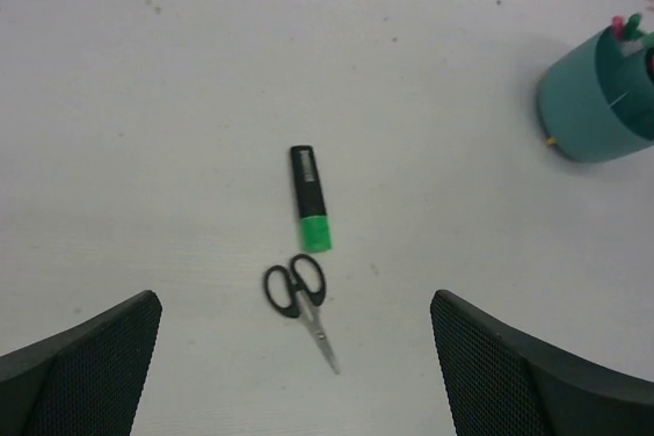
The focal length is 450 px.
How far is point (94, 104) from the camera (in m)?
0.39
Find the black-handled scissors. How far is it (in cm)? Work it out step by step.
Position in the image: (304, 302)
Edges: (286, 268), (338, 372)
Apparent size = sqrt((338 - 286)^2 + (372 - 268)^2) = 116 px
True size: about 10.8 cm
Distance from the camera = focal length * true size / apparent size = 450 * 10.8 / 116 = 41.9 cm
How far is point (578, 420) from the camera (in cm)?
6.9
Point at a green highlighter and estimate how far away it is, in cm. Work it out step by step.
Position in the image: (306, 184)
Edges: (300, 145), (318, 251)
Apparent size = sqrt((318 - 300)^2 + (251 - 145)^2) = 108 px
True size: about 10.5 cm
Distance from the camera = focal length * true size / apparent size = 450 * 10.5 / 108 = 43.8 cm
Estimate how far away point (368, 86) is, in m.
0.49
